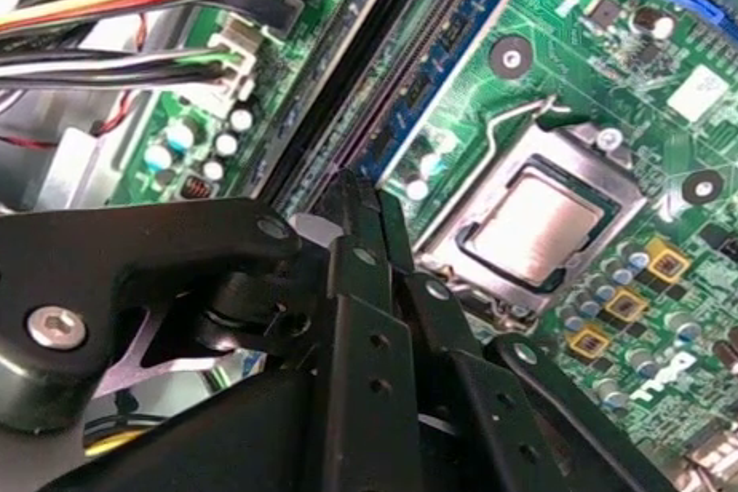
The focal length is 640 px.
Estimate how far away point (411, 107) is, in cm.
18.2
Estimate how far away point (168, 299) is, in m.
0.103
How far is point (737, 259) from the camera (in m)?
0.198
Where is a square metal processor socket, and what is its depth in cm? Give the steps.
Position in the image: (540, 203)
Edge pixels: (507, 270), (563, 186)
Apparent span = √((563 − 507)² + (270 − 186)²) = 101 px
True span ≈ 3.1 cm
Depth = focal length × true span / apparent span = 640 × 3.1 / 101 = 19.6 cm
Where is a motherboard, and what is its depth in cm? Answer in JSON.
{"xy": [587, 99], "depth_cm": 18.0}
